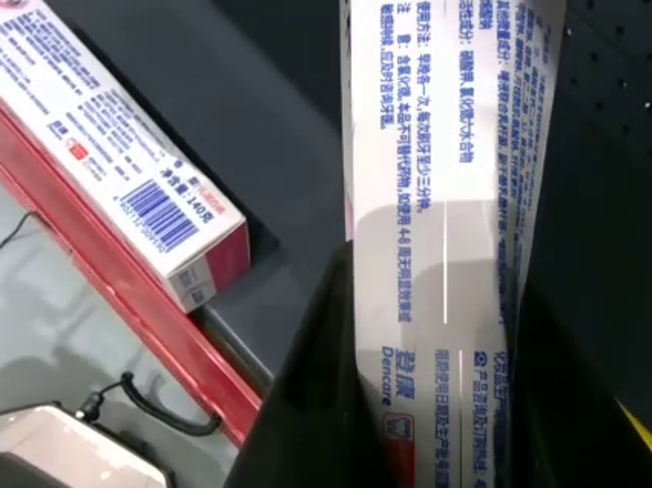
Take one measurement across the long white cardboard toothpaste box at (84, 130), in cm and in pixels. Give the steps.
Physical size ≈ 4.3 cm
Edges: (54, 158), (126, 93)
Size in pixels = √((126 - 54)² + (158 - 93)²) = 97 px
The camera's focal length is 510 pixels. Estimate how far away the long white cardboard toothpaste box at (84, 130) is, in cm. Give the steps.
Depth = focal length · physical size / size in pixels = 510 · 4.3 / 97 = 22.6 cm
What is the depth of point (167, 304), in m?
0.263
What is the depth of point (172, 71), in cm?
31.7
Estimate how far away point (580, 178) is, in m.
0.345
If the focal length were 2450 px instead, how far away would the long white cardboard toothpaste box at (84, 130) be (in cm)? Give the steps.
Depth = focal length · physical size / size in pixels = 2450 · 4.3 / 97 = 108.6 cm
